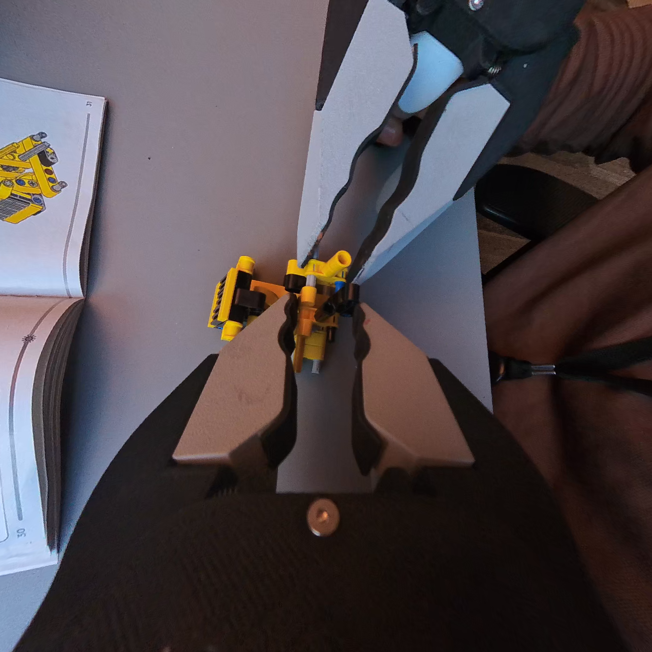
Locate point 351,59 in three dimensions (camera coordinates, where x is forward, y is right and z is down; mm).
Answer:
(103, 10, -101)

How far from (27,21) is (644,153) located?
1.515ft

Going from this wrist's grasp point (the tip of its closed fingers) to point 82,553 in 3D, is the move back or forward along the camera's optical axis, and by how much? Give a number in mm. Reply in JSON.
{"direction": "back", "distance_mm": 104}

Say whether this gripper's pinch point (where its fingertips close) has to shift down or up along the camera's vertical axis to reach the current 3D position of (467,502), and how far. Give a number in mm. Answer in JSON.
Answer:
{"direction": "down", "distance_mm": 51}

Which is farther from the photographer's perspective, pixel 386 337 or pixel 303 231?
pixel 303 231

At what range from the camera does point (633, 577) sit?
0.480 feet

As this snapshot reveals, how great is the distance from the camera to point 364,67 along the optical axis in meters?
0.105

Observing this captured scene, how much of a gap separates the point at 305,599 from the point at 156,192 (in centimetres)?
19.4

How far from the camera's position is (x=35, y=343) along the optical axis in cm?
11.2

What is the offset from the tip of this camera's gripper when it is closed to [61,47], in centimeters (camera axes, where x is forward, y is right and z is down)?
(0.6, -15.3, -14.6)

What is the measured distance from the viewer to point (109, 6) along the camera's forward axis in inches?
6.72

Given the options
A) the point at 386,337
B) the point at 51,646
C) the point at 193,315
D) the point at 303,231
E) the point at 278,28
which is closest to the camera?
the point at 51,646

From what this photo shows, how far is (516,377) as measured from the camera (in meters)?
0.225

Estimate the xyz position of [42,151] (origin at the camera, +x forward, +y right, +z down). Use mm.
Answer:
(145, -150, -92)

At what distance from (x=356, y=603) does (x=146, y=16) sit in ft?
0.990

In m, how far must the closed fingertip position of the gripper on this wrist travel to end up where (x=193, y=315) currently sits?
0.075

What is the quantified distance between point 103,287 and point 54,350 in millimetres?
41

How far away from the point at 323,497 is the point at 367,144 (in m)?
0.131

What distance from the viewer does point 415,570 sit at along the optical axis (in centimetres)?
4.3

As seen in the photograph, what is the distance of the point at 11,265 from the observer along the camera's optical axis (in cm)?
12.9

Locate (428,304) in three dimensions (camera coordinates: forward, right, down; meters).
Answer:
(0.202, 0.075, -0.016)

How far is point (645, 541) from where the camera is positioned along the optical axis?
0.478 ft

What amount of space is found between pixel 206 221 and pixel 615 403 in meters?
0.279

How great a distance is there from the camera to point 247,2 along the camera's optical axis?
0.659ft

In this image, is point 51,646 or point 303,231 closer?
point 51,646

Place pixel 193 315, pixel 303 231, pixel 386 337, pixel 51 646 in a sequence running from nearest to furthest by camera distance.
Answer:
pixel 51 646
pixel 386 337
pixel 303 231
pixel 193 315

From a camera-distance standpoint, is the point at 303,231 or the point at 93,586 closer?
the point at 93,586
